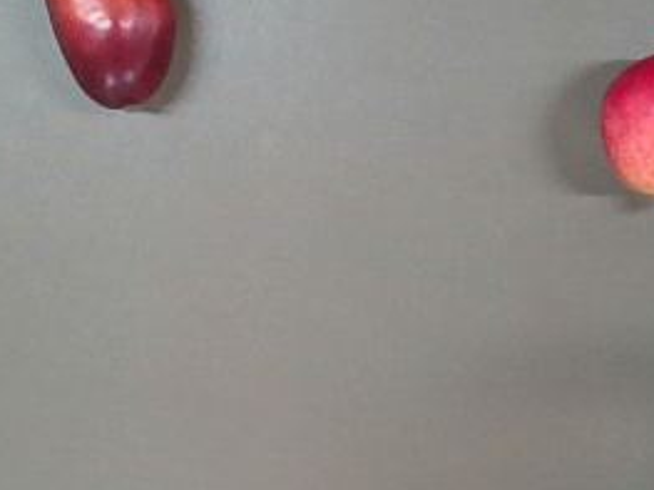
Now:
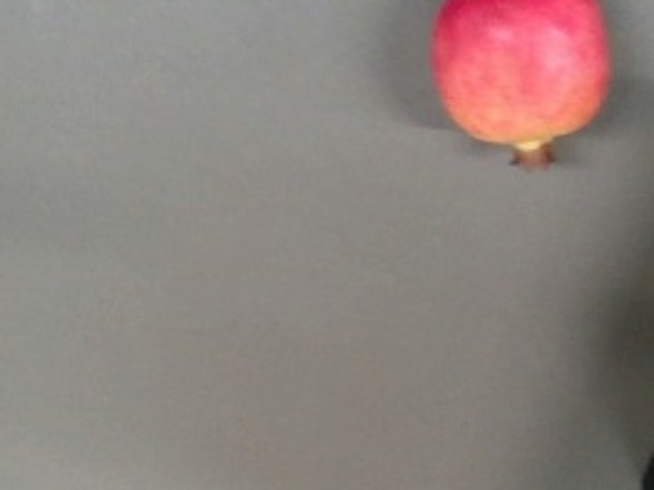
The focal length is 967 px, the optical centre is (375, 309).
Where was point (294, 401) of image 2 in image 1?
[499, 440]
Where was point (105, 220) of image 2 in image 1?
[330, 307]
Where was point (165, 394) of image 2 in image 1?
[388, 450]
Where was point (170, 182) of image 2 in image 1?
[383, 269]
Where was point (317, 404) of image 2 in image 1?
[519, 440]
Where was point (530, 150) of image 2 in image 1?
out of view
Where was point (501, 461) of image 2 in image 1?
out of view
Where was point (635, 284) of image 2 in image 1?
out of view
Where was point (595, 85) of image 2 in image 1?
out of view
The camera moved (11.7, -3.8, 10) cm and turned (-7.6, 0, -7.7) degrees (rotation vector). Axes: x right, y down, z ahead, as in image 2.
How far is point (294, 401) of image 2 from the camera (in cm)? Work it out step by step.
Same point in image 1: (499, 440)
Lens distortion: small
Corrected for the turn = (499, 440) rotated by (7.6, 0, 7.7) degrees = (488, 327)
Disparity in x = 488 - 294 = 194 px
Pixels from centre = 488 - 375 = 113 px
Depth = (focal length * move right - pixels from centre * move ahead) / disparity = (967 * 11.7 - 113 * 10) / 194 = (11313.9 - 1130) / 194 = 10183.9 / 194 = 52.5 cm
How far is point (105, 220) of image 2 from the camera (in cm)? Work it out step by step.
Same point in image 1: (330, 307)
Lens distortion: small
Corrected for the turn = (330, 307) rotated by (7.6, 0, 7.7) degrees = (339, 172)
Disparity in x = 339 - 105 = 234 px
Pixels from centre = 339 - 375 = -36 px
Depth = (focal length * move right - pixels from centre * move ahead) / disparity = (967 * 11.7 - (-36) * 10) / 234 = (11313.9 - (-360)) / 234 = 11673.9 / 234 = 49.9 cm
